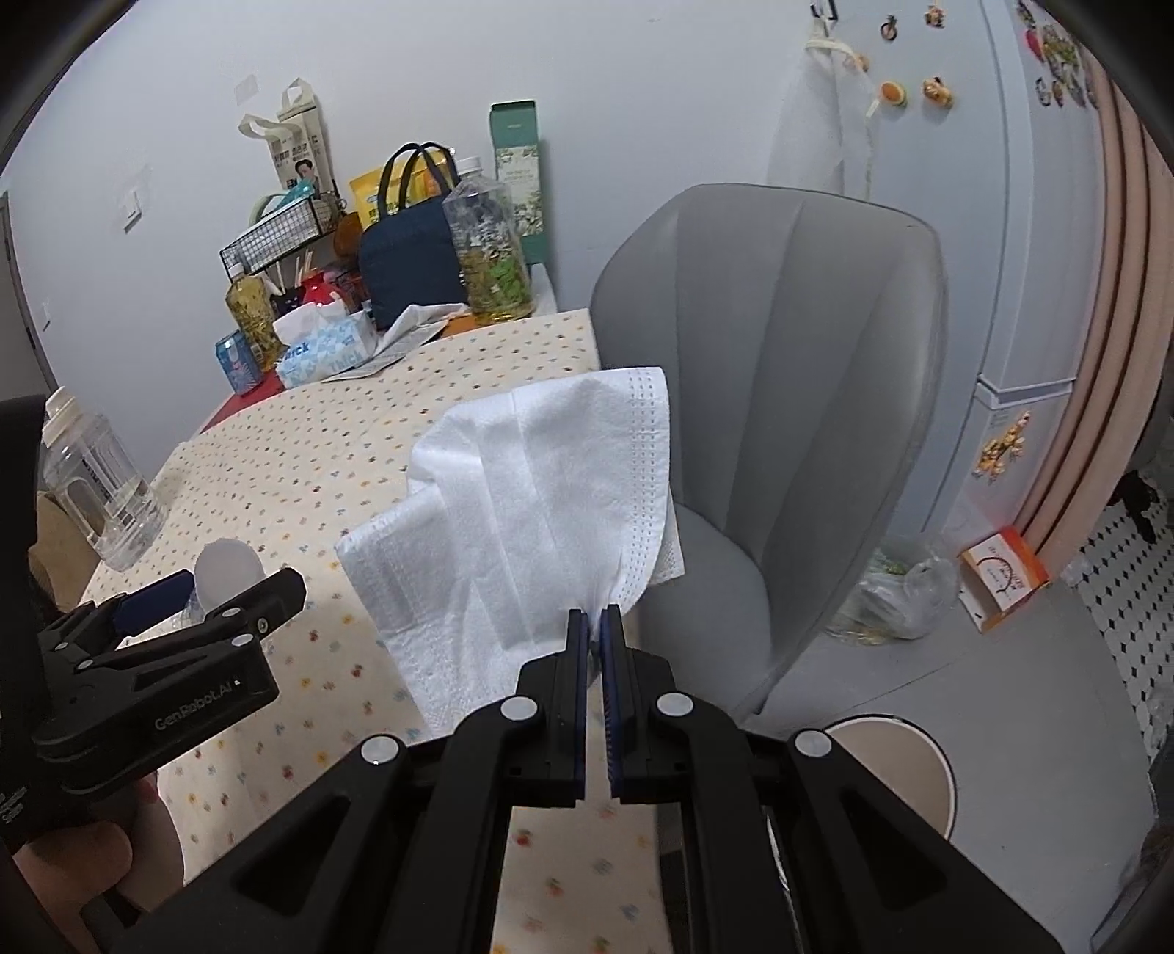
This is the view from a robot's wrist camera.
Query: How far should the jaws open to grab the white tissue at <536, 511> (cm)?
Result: Around 6.6 centimeters, I'd say.
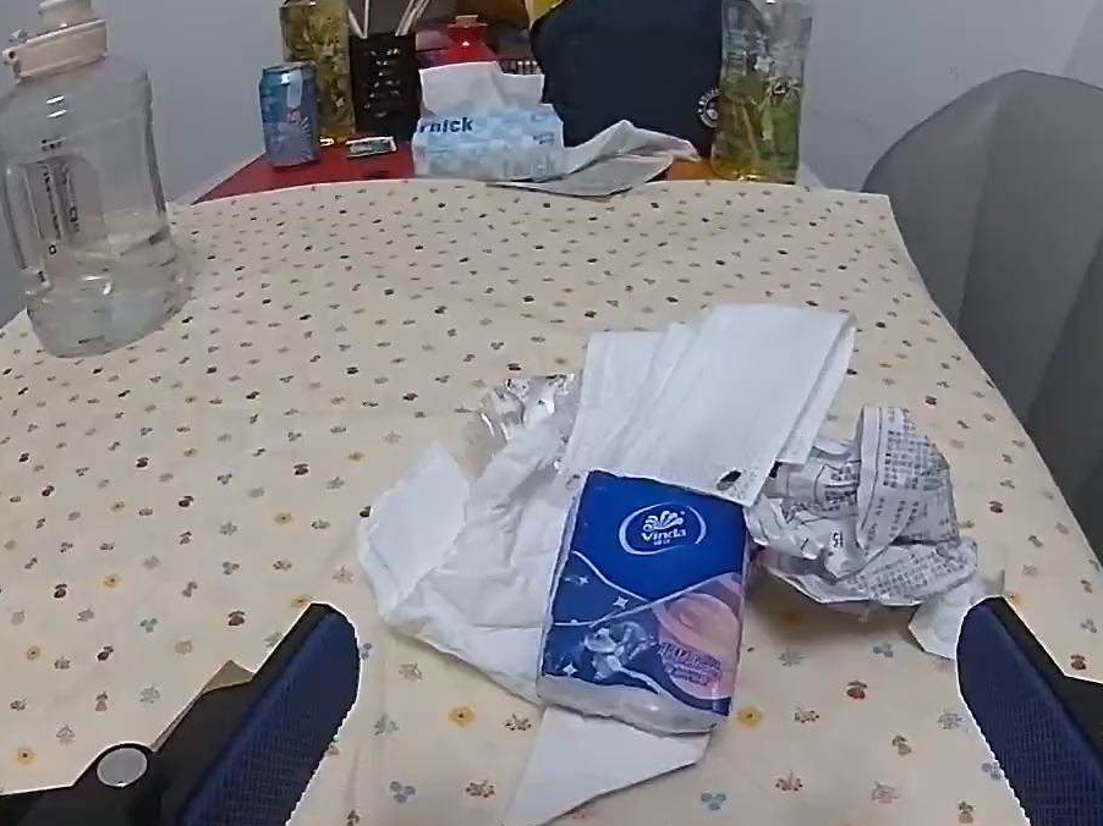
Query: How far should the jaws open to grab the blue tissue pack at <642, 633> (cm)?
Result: Around 5.4 centimeters, I'd say.
